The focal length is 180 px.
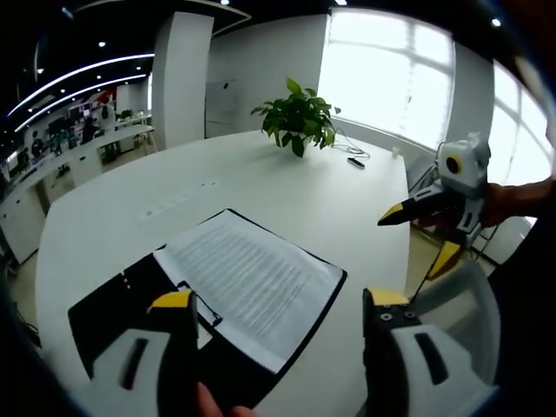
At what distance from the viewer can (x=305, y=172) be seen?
2.341ft

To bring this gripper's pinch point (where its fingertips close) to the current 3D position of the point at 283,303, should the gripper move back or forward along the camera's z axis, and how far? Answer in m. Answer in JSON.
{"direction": "forward", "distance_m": 0.133}

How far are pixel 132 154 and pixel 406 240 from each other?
4.761 meters

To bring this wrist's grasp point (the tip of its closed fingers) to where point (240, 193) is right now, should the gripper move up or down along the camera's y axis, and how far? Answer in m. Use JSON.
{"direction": "up", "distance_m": 0.103}

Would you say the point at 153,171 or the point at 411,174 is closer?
the point at 153,171

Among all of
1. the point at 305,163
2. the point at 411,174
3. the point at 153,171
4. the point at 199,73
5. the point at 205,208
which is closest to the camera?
the point at 205,208

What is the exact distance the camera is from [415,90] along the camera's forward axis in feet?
4.548

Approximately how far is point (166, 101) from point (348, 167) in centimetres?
253.1

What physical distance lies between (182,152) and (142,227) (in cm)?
60.8

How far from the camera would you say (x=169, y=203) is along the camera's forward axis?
0.445 metres

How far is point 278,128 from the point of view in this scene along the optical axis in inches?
29.55

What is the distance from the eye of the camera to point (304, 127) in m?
0.677

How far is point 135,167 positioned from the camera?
25.32 inches

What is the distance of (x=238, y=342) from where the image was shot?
0.623 ft

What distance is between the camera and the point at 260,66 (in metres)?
2.229

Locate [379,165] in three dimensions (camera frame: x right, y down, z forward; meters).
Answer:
(0.604, -0.262, 0.981)

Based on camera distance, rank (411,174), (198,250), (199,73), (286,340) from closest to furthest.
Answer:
(286,340) → (198,250) → (411,174) → (199,73)

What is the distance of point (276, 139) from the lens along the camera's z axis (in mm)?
768

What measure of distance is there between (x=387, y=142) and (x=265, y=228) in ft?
7.097

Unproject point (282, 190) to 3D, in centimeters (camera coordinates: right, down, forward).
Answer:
(0.8, -5.5, 56.1)

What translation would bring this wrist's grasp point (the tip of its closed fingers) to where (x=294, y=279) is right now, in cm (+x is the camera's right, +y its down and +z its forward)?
(2.1, 5.9, 17.1)

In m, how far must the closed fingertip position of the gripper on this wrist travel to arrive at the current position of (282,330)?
0.145

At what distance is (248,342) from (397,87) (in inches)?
100.47

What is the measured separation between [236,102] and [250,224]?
3.065 meters

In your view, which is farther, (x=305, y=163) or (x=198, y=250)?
(x=305, y=163)

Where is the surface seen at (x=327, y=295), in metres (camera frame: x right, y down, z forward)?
(0.074, 0.137, 0.259)

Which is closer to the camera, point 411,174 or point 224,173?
point 224,173
